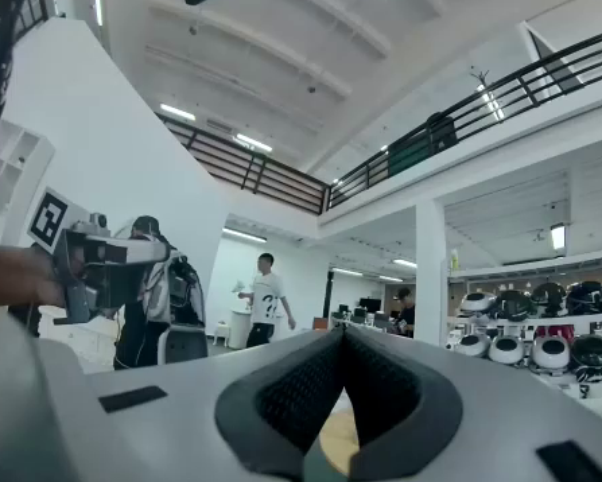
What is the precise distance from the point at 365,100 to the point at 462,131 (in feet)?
8.80

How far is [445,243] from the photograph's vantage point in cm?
178.7

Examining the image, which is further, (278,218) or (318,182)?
(318,182)

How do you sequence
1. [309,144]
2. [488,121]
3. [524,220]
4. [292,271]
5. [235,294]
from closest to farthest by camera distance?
1. [488,121]
2. [524,220]
3. [235,294]
4. [292,271]
5. [309,144]

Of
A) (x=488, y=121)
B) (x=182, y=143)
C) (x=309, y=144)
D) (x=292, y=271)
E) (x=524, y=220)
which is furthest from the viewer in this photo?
(x=309, y=144)

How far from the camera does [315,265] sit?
5225mm

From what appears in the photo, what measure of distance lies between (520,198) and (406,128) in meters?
4.38

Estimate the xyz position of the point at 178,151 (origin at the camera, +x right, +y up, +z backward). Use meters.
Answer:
(-1.113, 0.763, -1.655)

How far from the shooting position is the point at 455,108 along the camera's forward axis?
181.4cm

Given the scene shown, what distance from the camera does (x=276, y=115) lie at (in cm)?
567.3

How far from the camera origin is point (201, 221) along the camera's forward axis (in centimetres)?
175.1

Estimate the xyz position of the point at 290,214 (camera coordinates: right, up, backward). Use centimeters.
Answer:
(-21.0, 49.3, -386.4)

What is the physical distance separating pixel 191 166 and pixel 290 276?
356.1 cm

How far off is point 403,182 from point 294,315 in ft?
12.64

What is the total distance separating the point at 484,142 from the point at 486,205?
1.20m

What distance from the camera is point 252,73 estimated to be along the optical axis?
4.46 metres

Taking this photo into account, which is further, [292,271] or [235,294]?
[292,271]

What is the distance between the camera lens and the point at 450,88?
330.4cm

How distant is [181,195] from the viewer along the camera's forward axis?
1616 millimetres

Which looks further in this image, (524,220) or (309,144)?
(309,144)

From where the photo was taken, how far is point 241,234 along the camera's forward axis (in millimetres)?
4192

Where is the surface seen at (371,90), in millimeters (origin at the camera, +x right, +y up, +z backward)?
(1410, 3356, -3675)

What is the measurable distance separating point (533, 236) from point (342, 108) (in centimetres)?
529.1
